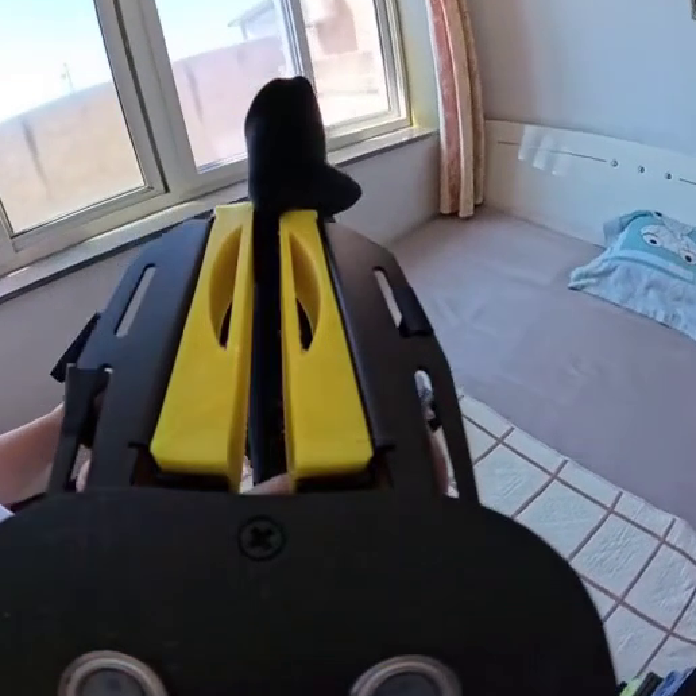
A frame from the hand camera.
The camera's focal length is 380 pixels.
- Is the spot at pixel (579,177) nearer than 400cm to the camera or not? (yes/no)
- yes
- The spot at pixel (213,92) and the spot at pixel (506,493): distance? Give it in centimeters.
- 181.4cm
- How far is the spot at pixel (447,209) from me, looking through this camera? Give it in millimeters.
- 2138mm
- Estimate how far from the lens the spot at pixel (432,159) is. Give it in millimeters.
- 1993mm
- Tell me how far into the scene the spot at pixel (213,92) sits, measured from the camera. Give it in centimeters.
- 129.5cm
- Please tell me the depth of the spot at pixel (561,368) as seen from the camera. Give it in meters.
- 1.270m
